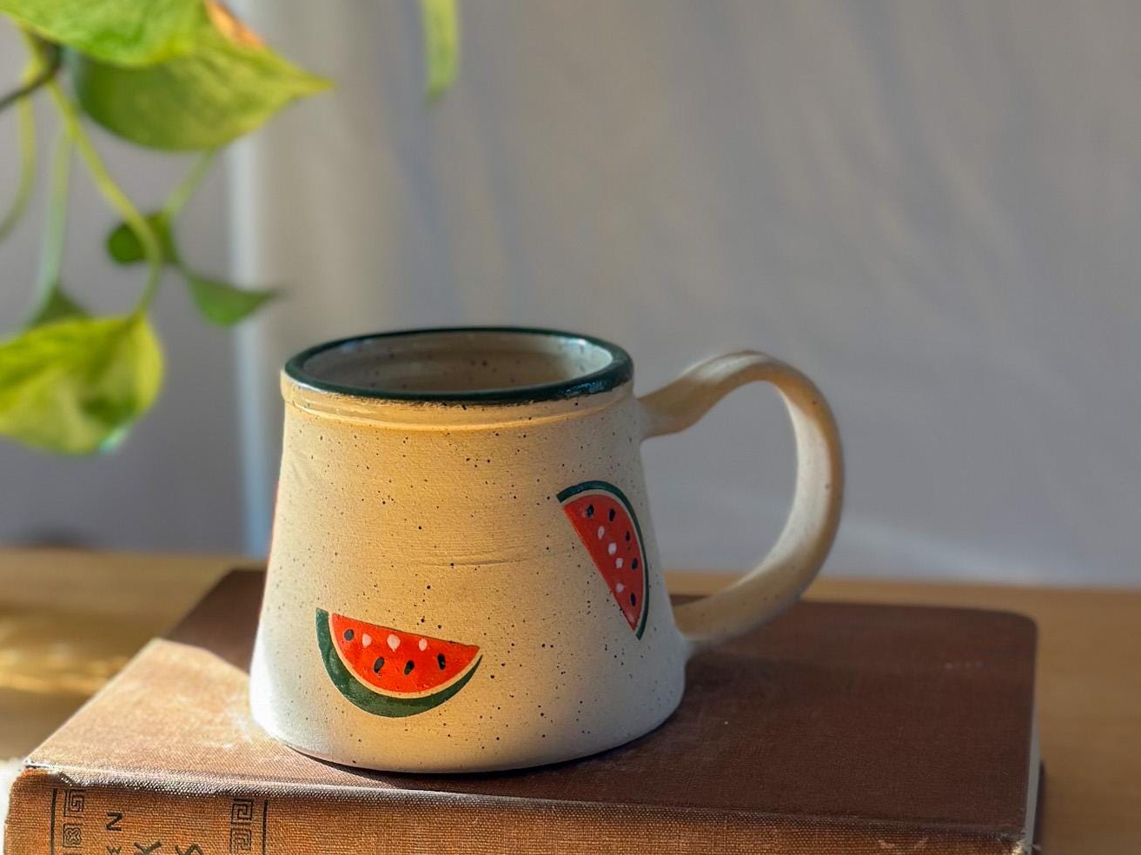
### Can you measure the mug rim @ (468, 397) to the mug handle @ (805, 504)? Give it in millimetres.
108

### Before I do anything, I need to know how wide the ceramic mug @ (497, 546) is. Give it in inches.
5.0

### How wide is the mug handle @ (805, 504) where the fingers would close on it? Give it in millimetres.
47

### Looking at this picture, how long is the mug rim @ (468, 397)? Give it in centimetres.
7.4

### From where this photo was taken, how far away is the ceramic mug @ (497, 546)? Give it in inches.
22.6

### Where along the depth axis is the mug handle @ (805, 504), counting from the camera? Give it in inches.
25.3

